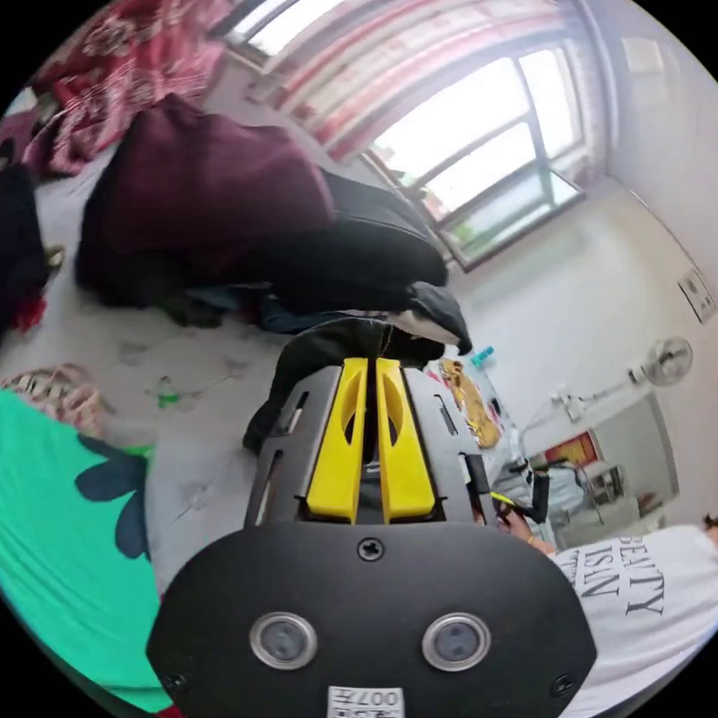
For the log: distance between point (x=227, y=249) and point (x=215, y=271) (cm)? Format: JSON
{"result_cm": 4.9}
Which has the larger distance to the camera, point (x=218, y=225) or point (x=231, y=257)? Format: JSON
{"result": "point (x=231, y=257)"}
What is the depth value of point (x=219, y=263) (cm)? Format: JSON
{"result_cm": 31.6}
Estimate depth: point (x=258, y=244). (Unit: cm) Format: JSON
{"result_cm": 31.0}
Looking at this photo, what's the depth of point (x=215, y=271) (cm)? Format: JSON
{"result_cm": 32.9}
